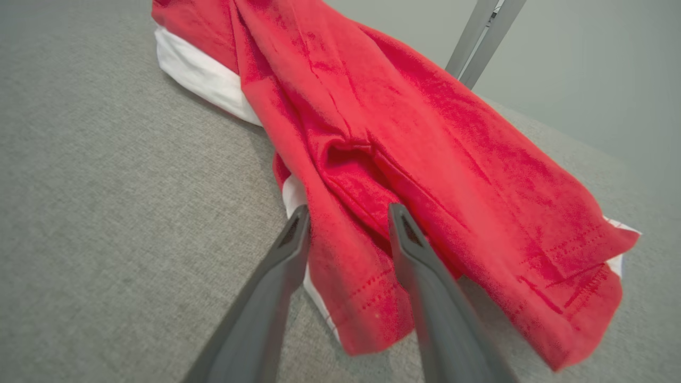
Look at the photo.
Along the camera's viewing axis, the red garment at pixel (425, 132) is 13.6 centimetres out.
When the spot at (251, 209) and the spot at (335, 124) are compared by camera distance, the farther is the spot at (251, 209).
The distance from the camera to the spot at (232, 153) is 16.4 centimetres.
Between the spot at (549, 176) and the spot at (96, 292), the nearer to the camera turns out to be the spot at (96, 292).
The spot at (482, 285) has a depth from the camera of 9.8 centimetres.
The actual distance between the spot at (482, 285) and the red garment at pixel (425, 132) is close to 7.7 centimetres.
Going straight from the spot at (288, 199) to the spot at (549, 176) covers 16.1 centimetres.
